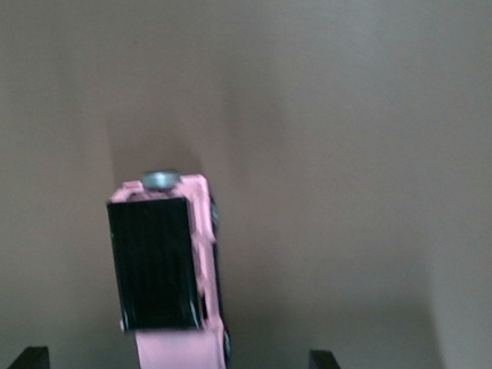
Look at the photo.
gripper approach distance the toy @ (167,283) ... 5.8 centimetres
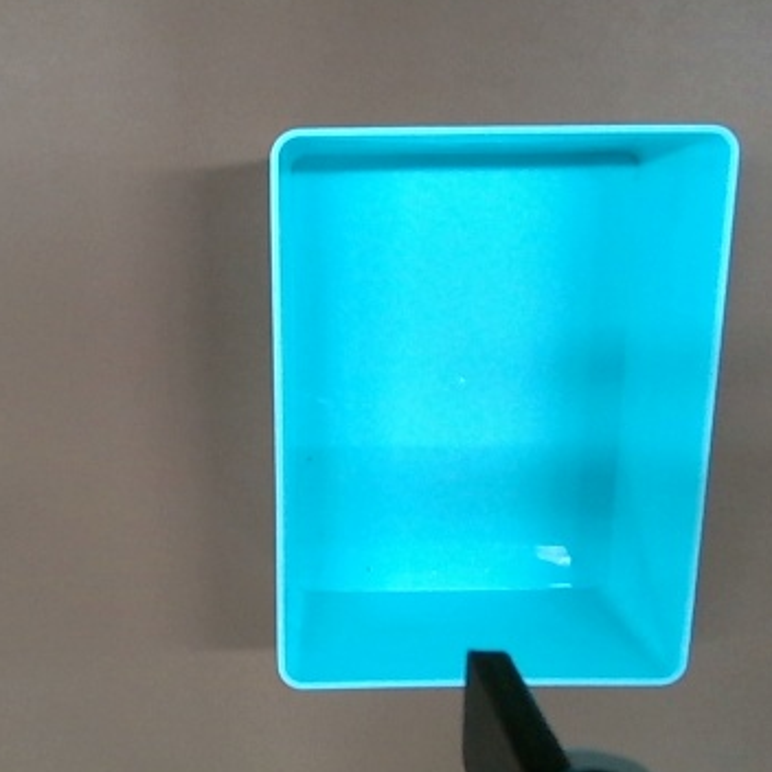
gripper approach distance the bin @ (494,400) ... 39.1 centimetres
